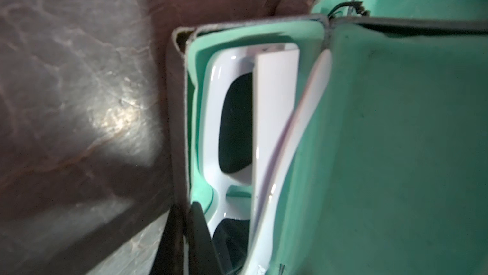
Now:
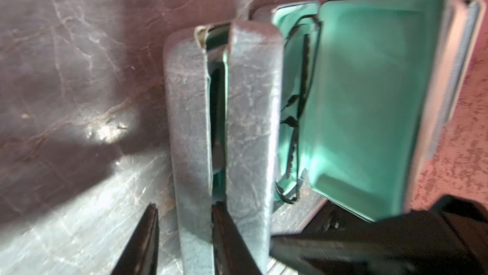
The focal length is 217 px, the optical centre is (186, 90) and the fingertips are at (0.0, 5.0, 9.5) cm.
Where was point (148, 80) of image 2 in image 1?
[149, 94]
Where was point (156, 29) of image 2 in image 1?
[161, 20]
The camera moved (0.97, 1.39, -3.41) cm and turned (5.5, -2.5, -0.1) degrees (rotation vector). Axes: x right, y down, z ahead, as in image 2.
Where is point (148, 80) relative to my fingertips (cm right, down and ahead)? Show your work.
Match in image 1: (149, 94)
Lens distortion: small
Corrected for the turn = (149, 94) rotated by (-5.5, 2.5, 0.1) degrees = (158, 115)
Shift in y = 115 − 80 = 35 px
Pixels from centre = 115 − 90 = 25 px
Depth = (focal length × move down − pixels from centre × move ahead) ÷ shift = (217 × 1.39 − 25 × (-3.41)) ÷ 35 = (301.63 − (-85.25)) ÷ 35 = 386.88 ÷ 35 = 11.1 cm
Right of the camera = (x − centre x) × depth ÷ focal length = (148 − 186) × 11.1 ÷ 217 = -1.9 cm
Down from the camera = (y − centre y) × depth ÷ focal length = (80 − 90) × 11.1 ÷ 217 = -0.5 cm
From the fingertips = (right, down, depth) − fingertips = (-1.9, -0.5, 11.1) − (0.0, 5.0, 9.5) = (-1.9, -5.5, 1.6) cm
Between the fingers? no
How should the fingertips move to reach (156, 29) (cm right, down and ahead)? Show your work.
Match in image 1: (161, 20)
Lens distortion: small
Corrected for the turn = (161, 20) rotated by (-5.5, 2.5, 0.1) degrees = (171, 43)
Shift in x = 171 − 156 = 15 px
Pixels from centre = 171 − 186 = -15 px
Depth = (focal length × move right − pixels from centre × move ahead) ÷ shift = (217 × 0.97 − (-15) × (-3.41)) ÷ 15 = (210.49 − 51.15) ÷ 15 = 159.34 ÷ 15 = 10.6 cm
Right of the camera ≈ -1.4 cm
Down from the camera ≈ -2.8 cm
From the fingertips = (right, down, depth) − fingertips = (-1.4, -2.8, 10.6) − (0.0, 5.0, 9.5) = (-1.4, -7.8, 1.1) cm
Between the fingers? no
